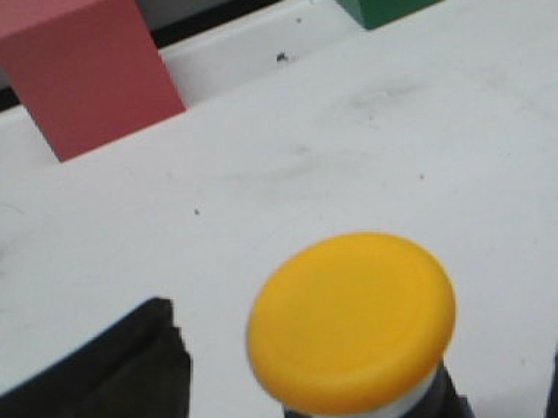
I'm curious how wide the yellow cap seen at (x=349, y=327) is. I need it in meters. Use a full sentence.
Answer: The yellow cap seen at (x=349, y=327) is approximately 0.036 meters in width.
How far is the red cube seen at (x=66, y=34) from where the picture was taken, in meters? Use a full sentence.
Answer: The red cube seen at (x=66, y=34) has a depth from the camera of 0.292 meters.
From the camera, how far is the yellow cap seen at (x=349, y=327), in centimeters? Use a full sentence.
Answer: In this image, the depth of the yellow cap seen at (x=349, y=327) is roughly 12.2 centimeters.
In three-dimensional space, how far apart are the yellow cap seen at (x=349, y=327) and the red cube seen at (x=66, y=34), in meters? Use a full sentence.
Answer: The actual distance between the yellow cap seen at (x=349, y=327) and the red cube seen at (x=66, y=34) is close to 0.227 meters.
